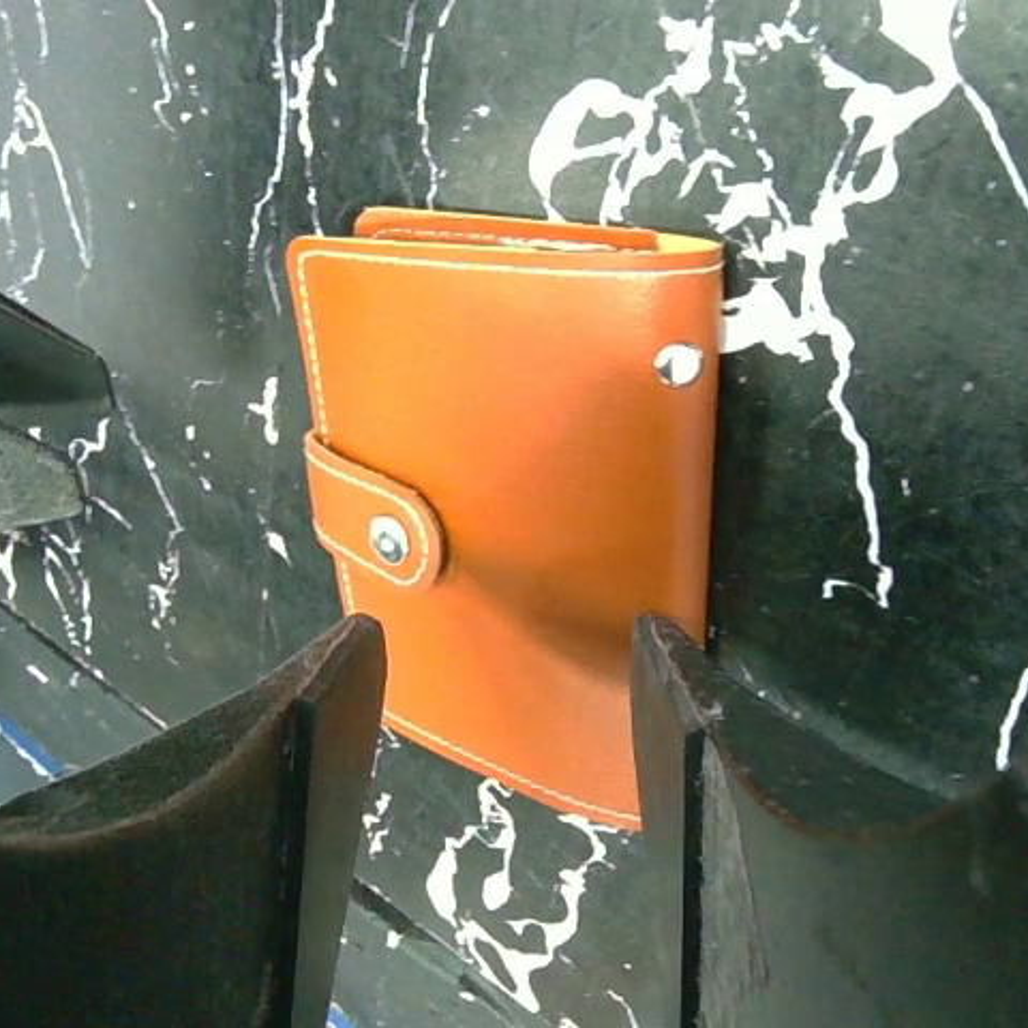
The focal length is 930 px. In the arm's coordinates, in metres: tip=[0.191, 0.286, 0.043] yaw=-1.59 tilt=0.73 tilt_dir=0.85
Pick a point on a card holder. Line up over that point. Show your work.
Card holder: at (506, 333)
Spot straight below the gripper: (547, 599)
Offset right in the image ≈ -0.007 m
Offset up in the image ≈ 0.045 m
Image right, in the arm's axes = (cos(yaw), sin(yaw)) = (cos(-1.59), sin(-1.59)) = (-0.019, -1.000)
Image up, in the arm's axes = (-sin(yaw), cos(yaw)) = (1.000, -0.019)
Move = offset right × image right + offset up × image up = -0.007 × (-0.019, -1.000) + 0.045 × (1.000, -0.019) = (0.045, 0.006) m
New position = tip + move = (0.191, 0.286) + (0.045, 0.006) = (0.236, 0.292) m
Distance to move = √(0.045² + 0.006²) = 0.045 m
Lined up before the move (within 0.02 m)? 0.045 ≥ 0.02, so no
